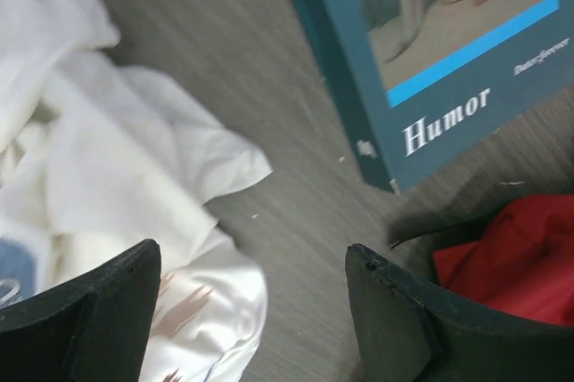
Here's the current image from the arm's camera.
Which way must you shift to be aligned with the book at (440, 60): left or right? Tell me briefly. right
What's the camera depth reading for the book at (440, 60)? No need to be exact. Answer in a sentence. Its depth is about 23 centimeters.
